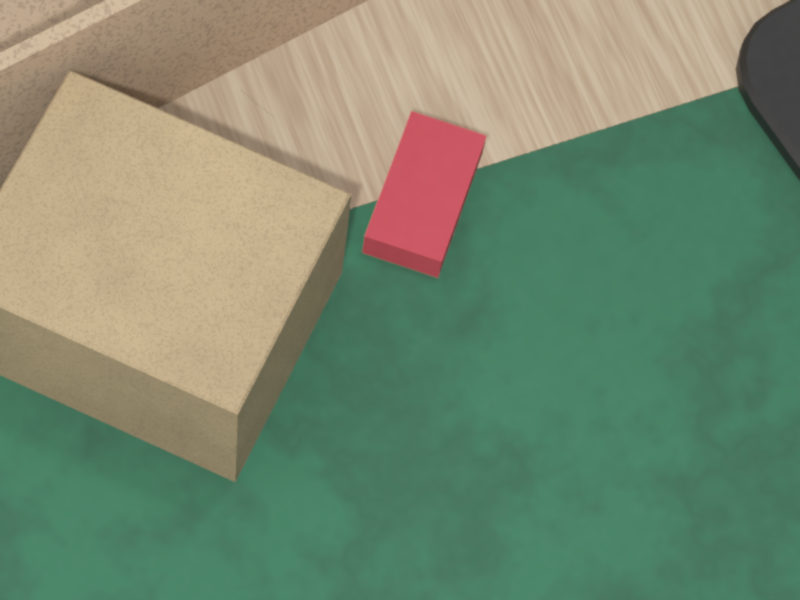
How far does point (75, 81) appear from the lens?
771 millimetres

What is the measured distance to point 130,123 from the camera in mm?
767

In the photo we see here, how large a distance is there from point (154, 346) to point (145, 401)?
0.026 m

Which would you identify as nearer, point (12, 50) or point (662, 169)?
point (12, 50)

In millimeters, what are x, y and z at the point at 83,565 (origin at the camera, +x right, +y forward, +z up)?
(-96, 775, -80)

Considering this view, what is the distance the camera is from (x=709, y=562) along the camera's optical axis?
790mm

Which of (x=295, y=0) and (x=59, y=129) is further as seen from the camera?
(x=295, y=0)

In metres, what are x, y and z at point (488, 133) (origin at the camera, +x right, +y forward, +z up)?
(0.029, 0.842, 0.055)

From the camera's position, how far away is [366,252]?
82.1 cm

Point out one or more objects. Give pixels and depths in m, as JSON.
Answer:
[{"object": "block", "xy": [424, 194], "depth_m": 0.817}]

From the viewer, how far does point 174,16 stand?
2.587ft

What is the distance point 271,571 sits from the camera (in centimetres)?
77.9

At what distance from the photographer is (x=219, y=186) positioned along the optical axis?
0.761m

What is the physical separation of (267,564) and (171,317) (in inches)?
3.45

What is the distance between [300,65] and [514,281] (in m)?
0.103

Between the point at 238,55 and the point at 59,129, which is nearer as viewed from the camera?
the point at 59,129

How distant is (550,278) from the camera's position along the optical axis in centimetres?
82.4

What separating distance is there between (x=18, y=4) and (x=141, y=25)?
0.265 ft
